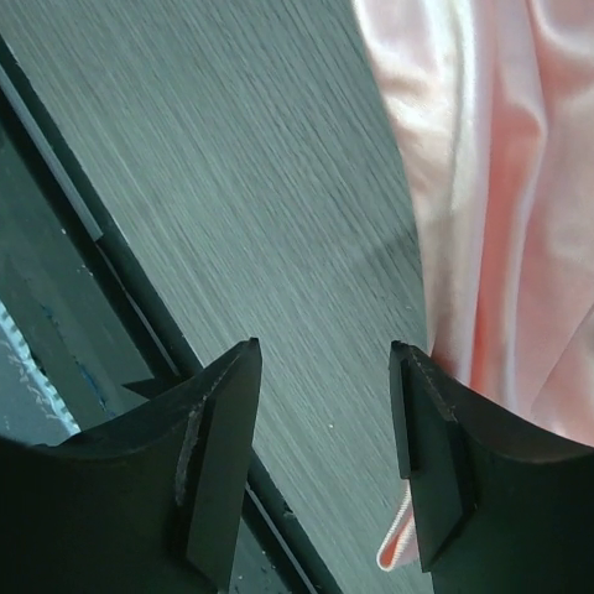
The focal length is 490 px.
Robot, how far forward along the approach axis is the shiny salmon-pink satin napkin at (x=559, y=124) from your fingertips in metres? 0.045
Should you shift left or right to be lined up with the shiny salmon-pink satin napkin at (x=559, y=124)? right
